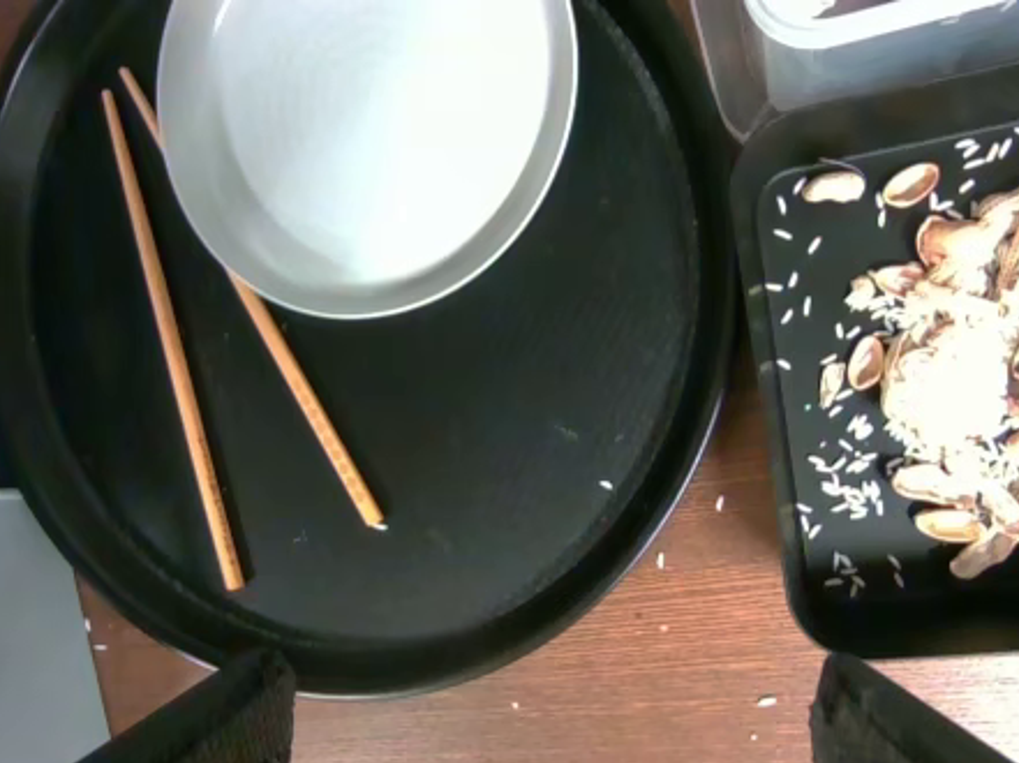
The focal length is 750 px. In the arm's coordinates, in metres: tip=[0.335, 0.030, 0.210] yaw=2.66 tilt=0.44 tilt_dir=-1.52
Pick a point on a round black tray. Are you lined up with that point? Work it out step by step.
Round black tray: at (525, 391)
Where the gripper would land: (671, 480)
Offset right in the image: about -0.062 m
Offset up in the image: about 0.033 m
Image right, in the arm's axes = (cos(yaw), sin(yaw)) = (cos(2.66), sin(2.66)) = (-0.886, 0.463)
Image up, in the arm's axes = (-sin(yaw), cos(yaw)) = (-0.463, -0.886)
Move = offset right * image right + offset up * image up = -0.062 * (-0.886, 0.463) + 0.033 * (-0.463, -0.886) = (0.040, -0.058) m
Target = tip + move = (0.335, 0.030) + (0.040, -0.058) = (0.375, -0.028) m
Length of the move = sqrt(0.040^2 + (-0.058)^2) = 0.070 m
Lined up (within 0.02 m)? 0.070 >= 0.02, so no
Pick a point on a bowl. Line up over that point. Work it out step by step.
Bowl: at (366, 116)
Where the gripper would land: (671, 480)
Offset right in the image: about -0.134 m
Offset up in the image: about 0.151 m
Image right, in the arm's axes = (cos(yaw), sin(yaw)) = (cos(2.66), sin(2.66)) = (-0.886, 0.463)
Image up, in the arm's axes = (-sin(yaw), cos(yaw)) = (-0.463, -0.886)
Move = offset right * image right + offset up * image up = -0.134 * (-0.886, 0.463) + 0.151 * (-0.463, -0.886) = (0.049, -0.196) m
Target = tip + move = (0.335, 0.030) + (0.049, -0.196) = (0.384, -0.166) m
Length of the move = sqrt(0.049^2 + (-0.196)^2) = 0.202 m
Lined up before the move (within 0.02 m)? 0.202 >= 0.02, so no
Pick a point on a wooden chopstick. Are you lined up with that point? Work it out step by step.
Wooden chopstick: at (192, 424)
Where the gripper would land: (671, 480)
Offset right in the image: about -0.223 m
Offset up in the image: about 0.015 m
Image right, in the arm's axes = (cos(yaw), sin(yaw)) = (cos(2.66), sin(2.66)) = (-0.886, 0.463)
Image up, in the arm's axes = (-sin(yaw), cos(yaw)) = (-0.463, -0.886)
Move = offset right * image right + offset up * image up = -0.223 * (-0.886, 0.463) + 0.015 * (-0.463, -0.886) = (0.191, -0.117) m
Target = tip + move = (0.335, 0.030) + (0.191, -0.117) = (0.526, -0.087) m
Length of the move = sqrt(0.191^2 + (-0.117)^2) = 0.224 m
Lined up (within 0.02 m)? 0.224 >= 0.02, so no
